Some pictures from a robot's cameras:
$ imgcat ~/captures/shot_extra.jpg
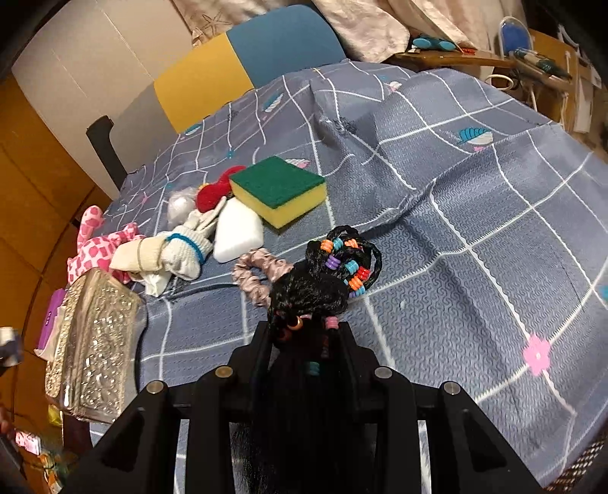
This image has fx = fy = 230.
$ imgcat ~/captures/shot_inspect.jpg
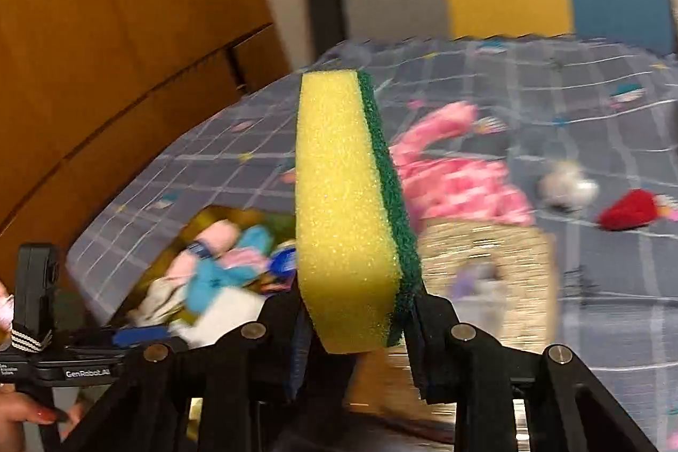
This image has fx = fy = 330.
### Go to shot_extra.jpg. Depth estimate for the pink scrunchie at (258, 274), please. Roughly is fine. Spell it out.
two hundred eighteen millimetres

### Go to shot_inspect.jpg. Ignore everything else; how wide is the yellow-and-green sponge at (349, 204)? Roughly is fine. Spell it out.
twenty-nine millimetres

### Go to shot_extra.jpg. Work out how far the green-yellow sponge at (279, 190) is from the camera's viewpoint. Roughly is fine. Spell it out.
two hundred twenty-six millimetres

